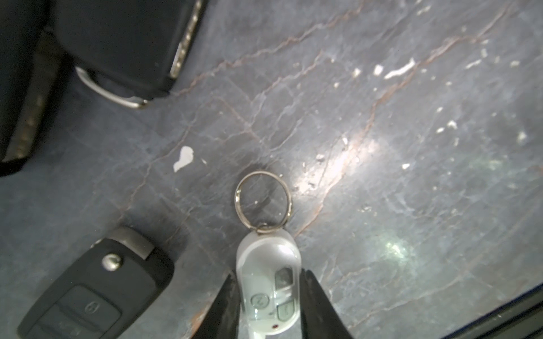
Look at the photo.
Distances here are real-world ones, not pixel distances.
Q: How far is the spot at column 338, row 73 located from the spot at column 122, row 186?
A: 100 millimetres
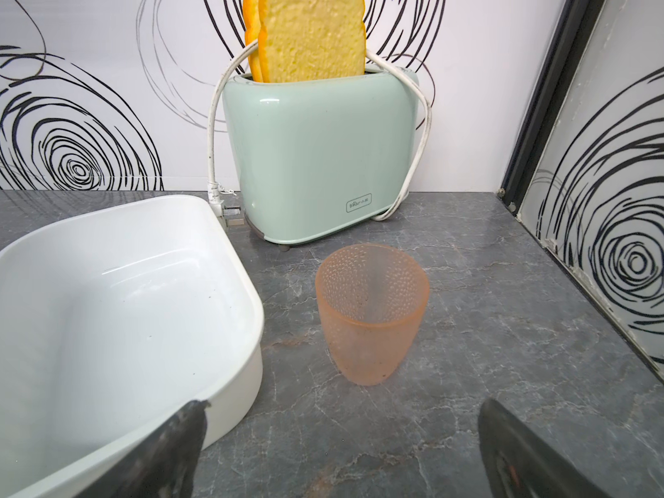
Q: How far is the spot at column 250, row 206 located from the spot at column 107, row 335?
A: 169 millimetres
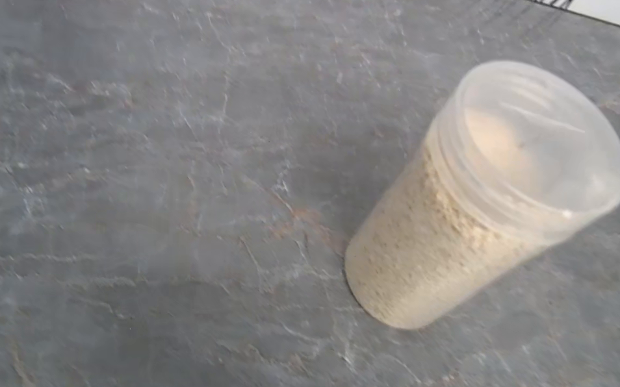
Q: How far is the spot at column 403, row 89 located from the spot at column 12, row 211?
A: 274 millimetres
